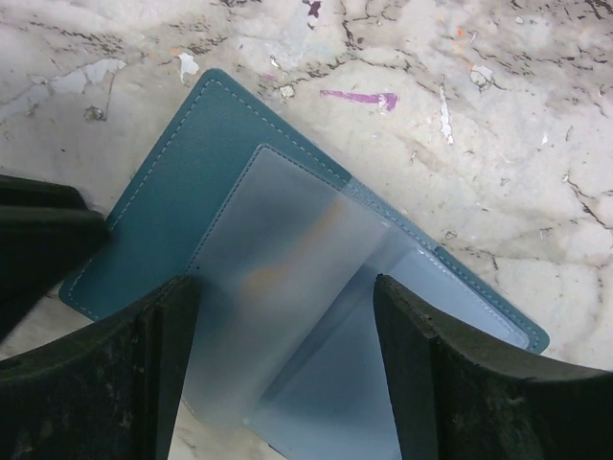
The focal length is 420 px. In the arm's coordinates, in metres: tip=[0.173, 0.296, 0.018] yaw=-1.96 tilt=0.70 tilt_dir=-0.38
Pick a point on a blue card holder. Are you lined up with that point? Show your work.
Blue card holder: at (242, 213)
Going straight down, the gripper lands at: (283, 282)
Gap right in the image ~ -0.014 m
Gap up in the image ~ 0.026 m
Image right, in the arm's axes = (cos(yaw), sin(yaw)) = (cos(-1.96), sin(-1.96)) = (-0.379, -0.925)
Image up, in the arm's axes = (-sin(yaw), cos(yaw)) = (0.925, -0.379)
Move = gap right * image right + gap up * image up = -0.014 * (-0.379, -0.925) + 0.026 * (0.925, -0.379) = (0.029, 0.003) m
New position = tip + move = (0.173, 0.296) + (0.029, 0.003) = (0.202, 0.299) m
Distance to move = sqrt(0.029**2 + 0.003**2) = 0.029 m
Lined up (within 0.02 m)? 0.029 >= 0.02, so no
